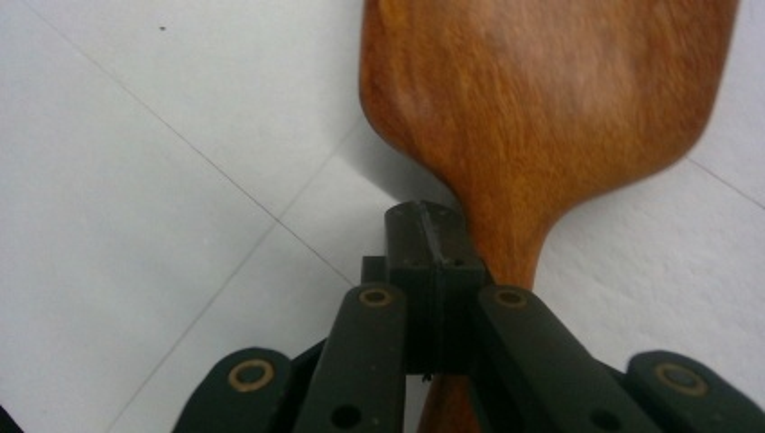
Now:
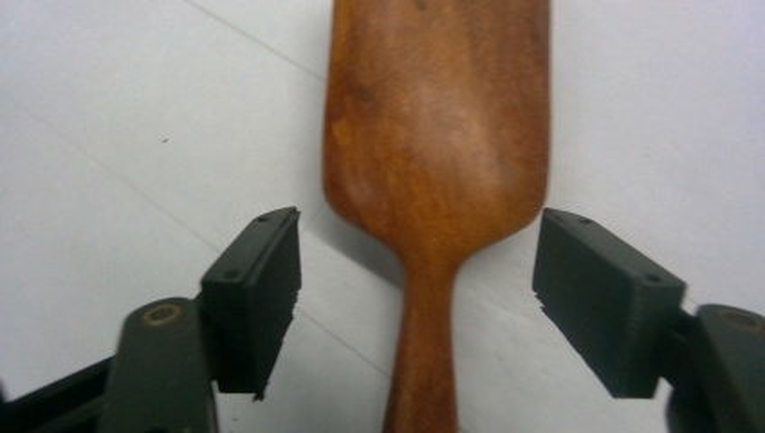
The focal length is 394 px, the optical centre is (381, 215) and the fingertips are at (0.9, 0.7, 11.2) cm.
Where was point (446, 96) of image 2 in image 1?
out of view
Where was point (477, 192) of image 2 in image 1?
[601, 109]
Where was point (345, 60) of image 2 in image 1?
out of view
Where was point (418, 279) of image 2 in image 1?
[490, 236]
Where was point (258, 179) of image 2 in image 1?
[277, 84]
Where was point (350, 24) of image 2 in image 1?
out of view
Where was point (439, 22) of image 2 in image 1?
out of view
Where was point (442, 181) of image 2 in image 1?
[547, 88]
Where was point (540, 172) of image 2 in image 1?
[708, 84]
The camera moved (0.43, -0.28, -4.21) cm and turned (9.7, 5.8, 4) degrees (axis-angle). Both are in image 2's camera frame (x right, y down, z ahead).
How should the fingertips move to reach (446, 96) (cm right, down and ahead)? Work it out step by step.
In image 1: out of view, so can't triangulate
Estimated depth ≈ 13.5 cm
Right of the camera = (x − centre x) × depth ÷ focal length = (446 − 381) × 13.5 ÷ 394 = 2.2 cm
Down from the camera = (y − centre y) × depth ÷ focal length = (96 − 215) × 13.5 ÷ 394 = -4.1 cm
Offset = (right, down, depth) − fingertips = (2.2, -4.1, 13.5) − (0.9, 0.7, 11.2) = (1.3, -4.8, 2.3) cm
Between the fingers? no
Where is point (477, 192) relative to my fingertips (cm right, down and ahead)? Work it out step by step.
In image 1: (601, 109)
Lens distortion: small
With the camera's turn undone = (601, 109) rotated by (-9.7, -5.8, -4) degrees = (540, 169)
Shift in x = 540 − 477 = 63 px
Pixels from centre = 540 − 381 = 159 px
Depth = (focal length × move right − pixels from centre × move ahead) ÷ shift = (394 × 0.43 − 159 × (-4.21)) ÷ 63 = (169.42 − (-669.39)) ÷ 63 = 838.81 ÷ 63 = 13.3 cm
Right of the camera = (x − centre x) × depth ÷ focal length = (477 − 381) × 13.3 ÷ 394 = 3.2 cm
Down from the camera = (y − centre y) × depth ÷ focal length = (192 − 215) × 13.3 ÷ 394 = -0.8 cm
Offset = (right, down, depth) − fingertips = (3.2, -0.8, 13.3) − (0.9, 0.7, 11.2) = (2.3, -1.5, 2.1) cm
Between the fingers? no
